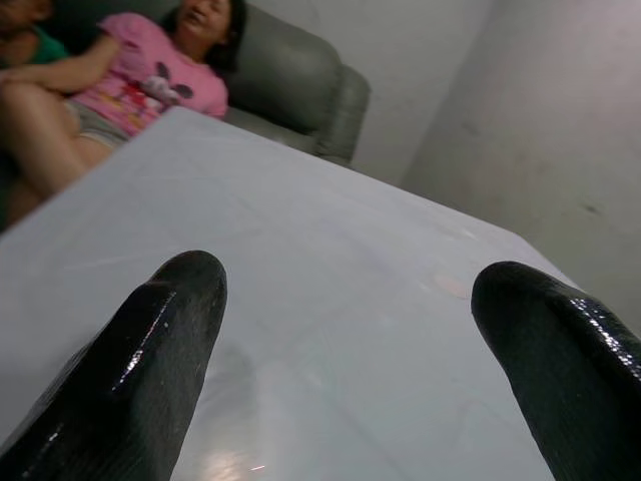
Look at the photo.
When you look at this photo, can you tell me which of the two, the spot at pixel (92,254) or the spot at pixel (33,320), is positioned farther away from the camera that took it?
The spot at pixel (92,254).
How far apart, point to point, are the spot at pixel (97,259) and the spot at pixel (92,254) in cm?
Around 0.6 centimeters.
From where this photo was taken, how far away is the spot at pixel (97,259) in cm?
Around 25.4 centimeters.
Quick one: the spot at pixel (142,192) nearer the lens than the spot at pixel (429,374)? Reply YES or NO.
NO.
the depth at the spot at pixel (282,384) in cm?
Around 22.6 centimeters.
Depth reading at the spot at pixel (381,408) in cm?
Around 24.2 centimeters.
